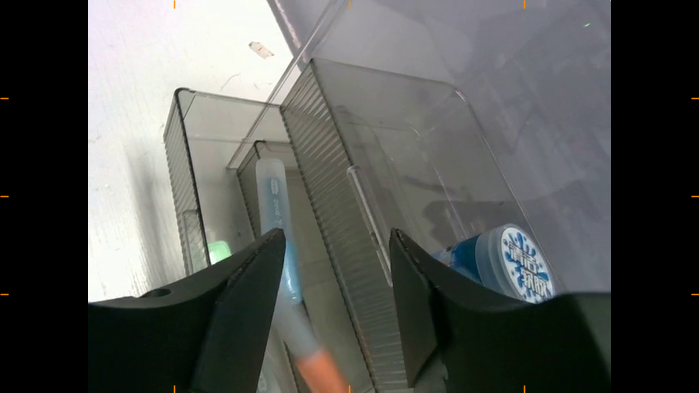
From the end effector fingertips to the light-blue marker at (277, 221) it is eleven centimetres.
